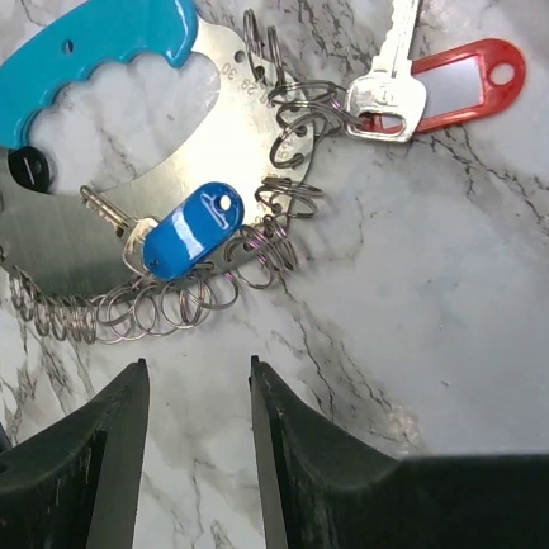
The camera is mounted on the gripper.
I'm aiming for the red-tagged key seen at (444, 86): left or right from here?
Right.
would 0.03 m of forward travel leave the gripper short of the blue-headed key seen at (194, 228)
Yes.
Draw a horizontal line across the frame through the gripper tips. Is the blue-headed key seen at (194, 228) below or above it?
Above.
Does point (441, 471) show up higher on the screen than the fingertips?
No.
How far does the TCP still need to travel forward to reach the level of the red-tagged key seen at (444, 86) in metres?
0.071 m.
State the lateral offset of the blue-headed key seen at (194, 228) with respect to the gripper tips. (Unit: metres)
0.003 m to the left.
